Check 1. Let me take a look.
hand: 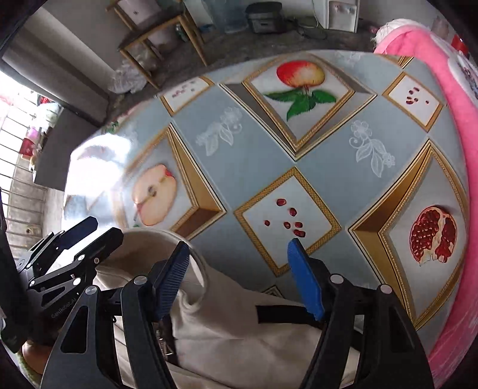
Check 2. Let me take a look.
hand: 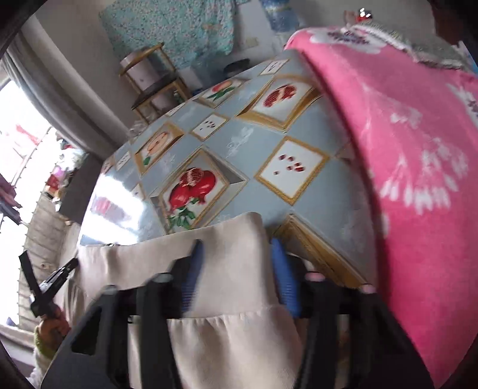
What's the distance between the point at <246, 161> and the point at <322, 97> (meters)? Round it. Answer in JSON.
{"result_m": 0.16}
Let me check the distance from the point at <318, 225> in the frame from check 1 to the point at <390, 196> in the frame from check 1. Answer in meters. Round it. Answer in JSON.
{"result_m": 0.08}
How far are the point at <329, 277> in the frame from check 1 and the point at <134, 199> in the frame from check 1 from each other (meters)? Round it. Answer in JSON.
{"result_m": 0.22}
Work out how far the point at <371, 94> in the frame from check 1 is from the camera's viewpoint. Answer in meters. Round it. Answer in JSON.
{"result_m": 0.14}
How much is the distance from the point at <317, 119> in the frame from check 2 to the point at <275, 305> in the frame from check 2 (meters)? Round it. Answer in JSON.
{"result_m": 0.21}
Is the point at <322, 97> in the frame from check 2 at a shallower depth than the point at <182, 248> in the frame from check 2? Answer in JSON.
{"result": false}
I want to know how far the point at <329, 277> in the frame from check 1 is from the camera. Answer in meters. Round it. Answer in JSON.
{"result_m": 0.07}
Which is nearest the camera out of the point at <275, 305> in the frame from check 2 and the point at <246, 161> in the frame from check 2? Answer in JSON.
{"result": "point at <275, 305> in the frame from check 2"}
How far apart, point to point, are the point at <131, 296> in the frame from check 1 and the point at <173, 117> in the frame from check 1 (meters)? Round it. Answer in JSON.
{"result_m": 0.21}
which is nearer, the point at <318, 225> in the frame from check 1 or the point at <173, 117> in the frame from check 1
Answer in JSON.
{"result": "point at <318, 225> in the frame from check 1"}
